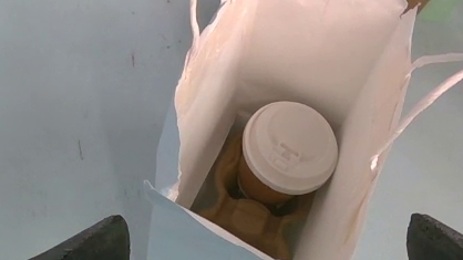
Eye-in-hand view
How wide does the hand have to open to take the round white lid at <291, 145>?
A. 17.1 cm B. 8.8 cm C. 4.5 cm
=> B. 8.8 cm
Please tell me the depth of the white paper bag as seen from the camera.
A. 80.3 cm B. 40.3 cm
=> B. 40.3 cm
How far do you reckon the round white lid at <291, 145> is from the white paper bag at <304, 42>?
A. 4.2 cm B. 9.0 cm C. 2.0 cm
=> B. 9.0 cm
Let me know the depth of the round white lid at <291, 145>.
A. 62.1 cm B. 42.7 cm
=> B. 42.7 cm
